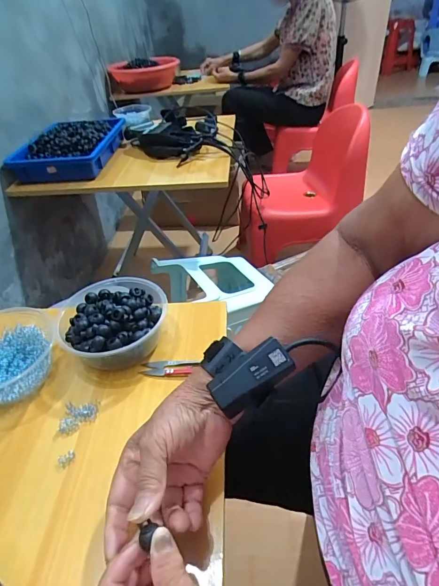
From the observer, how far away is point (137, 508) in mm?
267

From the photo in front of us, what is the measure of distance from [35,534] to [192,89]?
1915mm

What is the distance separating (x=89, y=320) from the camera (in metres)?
0.45

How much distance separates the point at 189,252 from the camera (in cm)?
163.4

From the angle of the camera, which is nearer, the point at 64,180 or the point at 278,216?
the point at 64,180

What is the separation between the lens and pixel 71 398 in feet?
1.46

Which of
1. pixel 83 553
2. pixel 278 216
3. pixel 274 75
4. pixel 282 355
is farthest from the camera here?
pixel 274 75

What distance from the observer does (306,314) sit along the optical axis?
0.32 m

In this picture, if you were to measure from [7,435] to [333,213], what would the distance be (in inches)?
40.16

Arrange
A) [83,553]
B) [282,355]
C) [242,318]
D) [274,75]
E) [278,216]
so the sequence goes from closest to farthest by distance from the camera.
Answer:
[282,355], [83,553], [242,318], [278,216], [274,75]

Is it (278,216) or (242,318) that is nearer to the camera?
(242,318)

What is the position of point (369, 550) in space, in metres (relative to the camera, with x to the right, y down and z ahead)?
(0.095, 0.164, 0.232)

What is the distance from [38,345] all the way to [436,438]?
0.46 metres

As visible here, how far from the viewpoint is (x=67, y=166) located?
3.026 ft

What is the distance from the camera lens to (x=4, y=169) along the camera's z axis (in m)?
0.91

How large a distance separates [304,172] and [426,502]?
132.8 centimetres

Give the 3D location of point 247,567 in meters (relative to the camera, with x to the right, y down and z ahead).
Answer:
(0.055, 0.534, 0.707)

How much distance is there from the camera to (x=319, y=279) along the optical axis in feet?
1.08

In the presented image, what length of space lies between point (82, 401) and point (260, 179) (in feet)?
3.65

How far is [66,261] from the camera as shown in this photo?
1.27 meters

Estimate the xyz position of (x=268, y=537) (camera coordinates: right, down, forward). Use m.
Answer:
(0.097, 0.485, 0.722)

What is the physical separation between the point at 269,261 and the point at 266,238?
0.330ft

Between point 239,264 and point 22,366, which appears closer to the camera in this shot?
point 22,366
